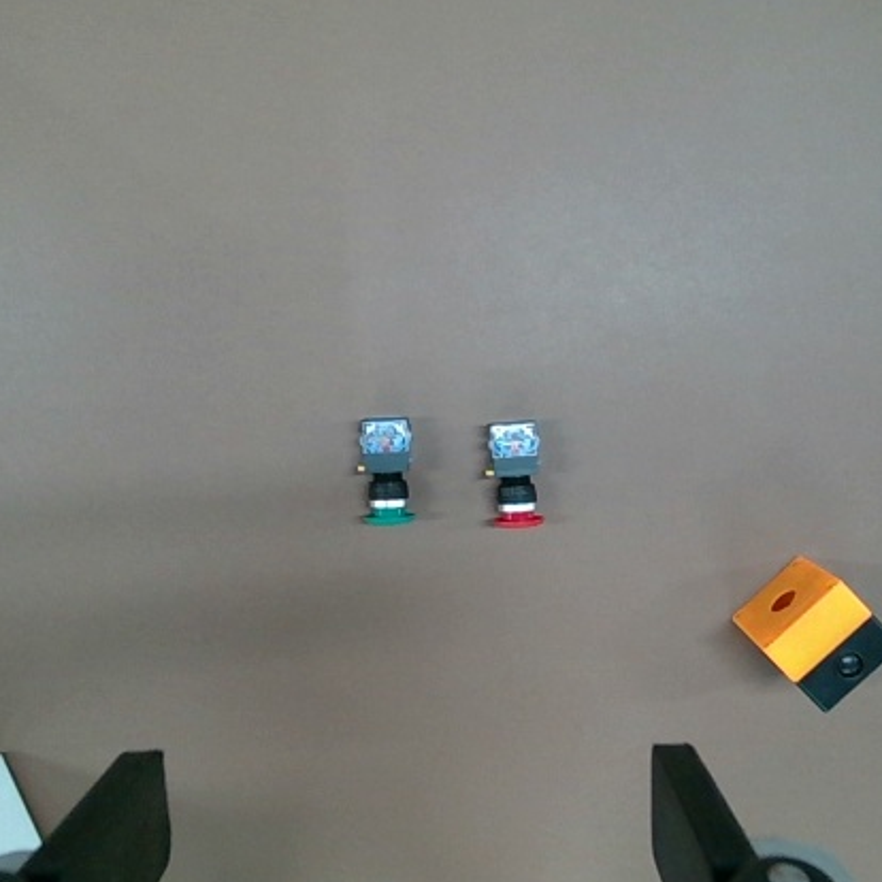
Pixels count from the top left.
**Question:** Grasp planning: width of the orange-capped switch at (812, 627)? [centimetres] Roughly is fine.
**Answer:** 9

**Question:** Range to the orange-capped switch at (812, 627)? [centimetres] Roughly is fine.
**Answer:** 57

